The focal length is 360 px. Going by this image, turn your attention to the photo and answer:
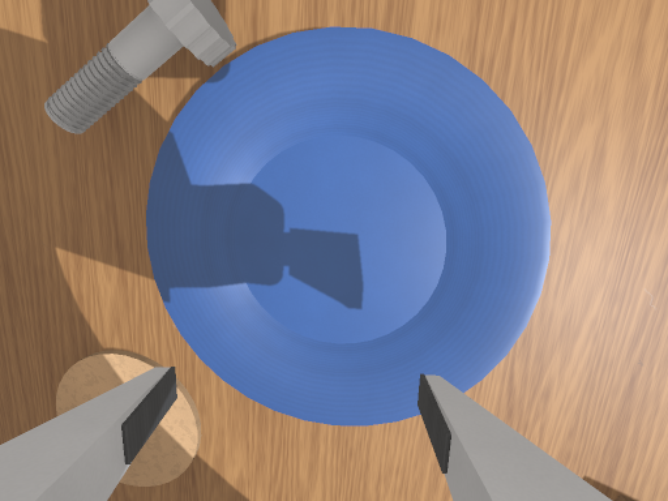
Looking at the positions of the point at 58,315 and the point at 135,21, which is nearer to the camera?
the point at 135,21

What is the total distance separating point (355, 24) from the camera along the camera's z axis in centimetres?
14.0

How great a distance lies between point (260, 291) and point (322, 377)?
50 millimetres

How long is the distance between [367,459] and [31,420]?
0.20 metres

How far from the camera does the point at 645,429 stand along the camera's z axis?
0.533 ft

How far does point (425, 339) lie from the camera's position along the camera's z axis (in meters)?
0.16

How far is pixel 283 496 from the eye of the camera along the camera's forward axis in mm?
200

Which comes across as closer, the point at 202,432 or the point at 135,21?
the point at 135,21

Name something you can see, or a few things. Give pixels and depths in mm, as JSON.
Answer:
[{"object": "plate", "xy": [347, 225], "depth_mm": 155}, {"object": "coaster", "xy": [170, 435], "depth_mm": 196}, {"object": "bolt", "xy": [140, 59], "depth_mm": 131}]

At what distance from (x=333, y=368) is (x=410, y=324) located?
0.04m

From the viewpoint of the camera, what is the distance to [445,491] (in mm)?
185

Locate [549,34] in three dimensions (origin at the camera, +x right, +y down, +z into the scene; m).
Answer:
(0.080, -0.080, 0.132)

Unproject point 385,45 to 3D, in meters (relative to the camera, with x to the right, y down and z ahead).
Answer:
(0.018, -0.073, 0.127)

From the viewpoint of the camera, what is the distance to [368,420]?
0.16 m

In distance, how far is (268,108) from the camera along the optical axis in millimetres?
142

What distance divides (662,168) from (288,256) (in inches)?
6.01

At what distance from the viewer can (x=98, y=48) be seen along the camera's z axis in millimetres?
156

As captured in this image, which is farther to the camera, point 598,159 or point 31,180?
point 31,180
